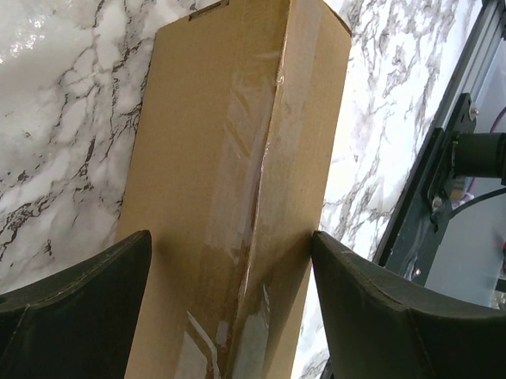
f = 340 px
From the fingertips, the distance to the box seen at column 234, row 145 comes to five centimetres.
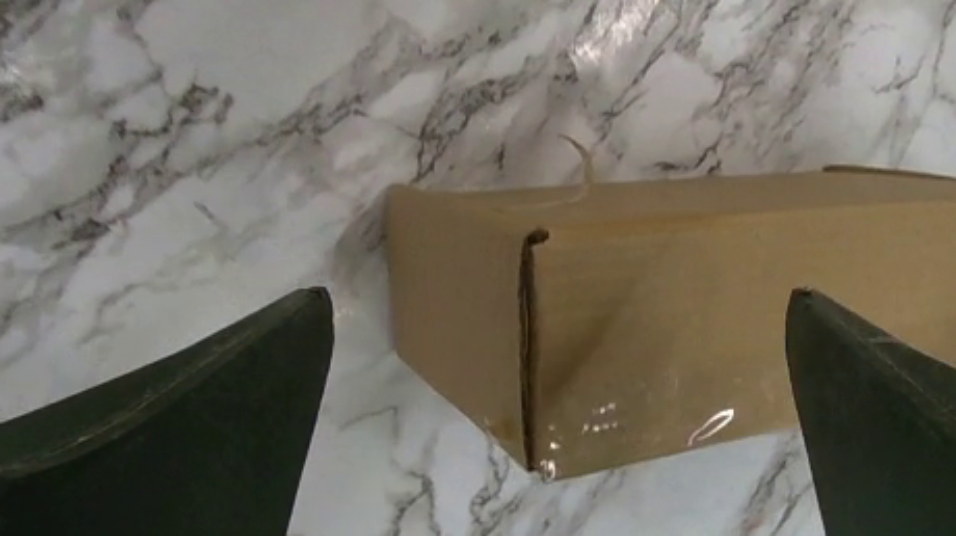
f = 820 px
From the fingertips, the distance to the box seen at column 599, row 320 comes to two centimetres.
